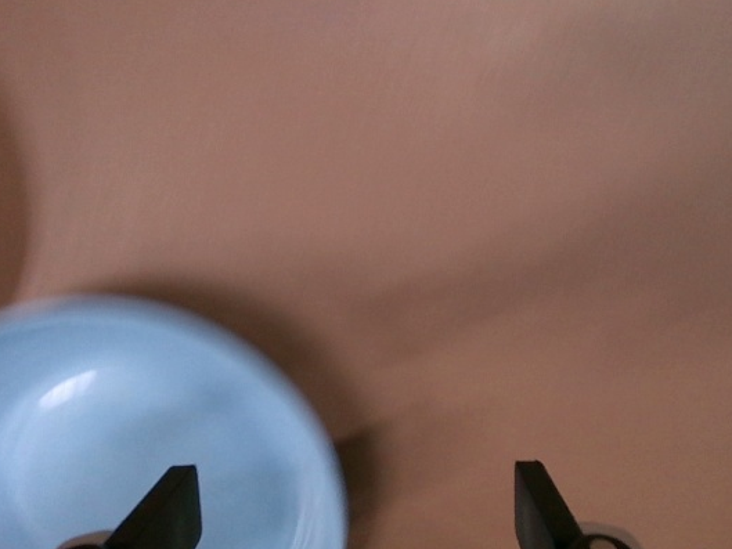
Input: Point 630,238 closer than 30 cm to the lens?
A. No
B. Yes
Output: B.
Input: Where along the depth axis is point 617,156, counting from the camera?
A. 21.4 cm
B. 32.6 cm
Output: A.
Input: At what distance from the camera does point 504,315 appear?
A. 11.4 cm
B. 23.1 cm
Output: B.
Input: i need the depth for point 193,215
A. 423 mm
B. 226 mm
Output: B.
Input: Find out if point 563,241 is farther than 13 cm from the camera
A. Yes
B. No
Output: A.
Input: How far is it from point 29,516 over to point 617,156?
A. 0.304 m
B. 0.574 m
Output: A.
